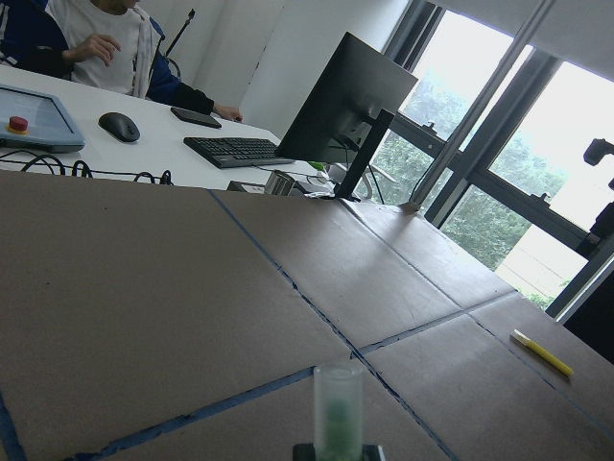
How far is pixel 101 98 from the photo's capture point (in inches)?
47.68

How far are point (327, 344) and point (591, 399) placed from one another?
60.0cm

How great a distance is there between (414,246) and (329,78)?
452mm

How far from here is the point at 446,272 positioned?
1.063m

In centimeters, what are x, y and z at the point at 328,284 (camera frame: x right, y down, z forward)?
(3.4, 8.4, 72.2)

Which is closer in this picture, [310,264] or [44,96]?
[310,264]

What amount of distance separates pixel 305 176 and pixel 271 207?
0.660 m

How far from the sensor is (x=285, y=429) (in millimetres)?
428

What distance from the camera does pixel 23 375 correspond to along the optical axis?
348 mm

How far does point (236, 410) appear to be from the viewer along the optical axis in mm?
419

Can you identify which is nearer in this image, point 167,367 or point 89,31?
point 167,367

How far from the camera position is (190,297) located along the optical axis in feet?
1.724

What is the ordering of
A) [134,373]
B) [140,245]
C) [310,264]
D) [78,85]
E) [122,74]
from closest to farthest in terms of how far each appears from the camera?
[134,373] → [140,245] → [310,264] → [78,85] → [122,74]

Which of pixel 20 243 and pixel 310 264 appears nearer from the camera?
pixel 20 243

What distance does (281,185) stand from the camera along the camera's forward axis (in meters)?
1.013

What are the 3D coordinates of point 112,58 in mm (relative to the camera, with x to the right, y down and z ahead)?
(-627, -563, 1435)

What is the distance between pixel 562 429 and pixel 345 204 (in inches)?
25.31

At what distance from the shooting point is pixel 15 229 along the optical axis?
480mm

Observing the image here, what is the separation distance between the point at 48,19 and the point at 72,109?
1.747 ft

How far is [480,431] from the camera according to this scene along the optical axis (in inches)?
22.86

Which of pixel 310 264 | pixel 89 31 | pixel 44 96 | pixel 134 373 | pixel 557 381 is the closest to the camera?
pixel 134 373

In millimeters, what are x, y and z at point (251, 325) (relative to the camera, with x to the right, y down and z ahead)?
(-67, 111, 538)

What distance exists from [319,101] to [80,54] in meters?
0.844
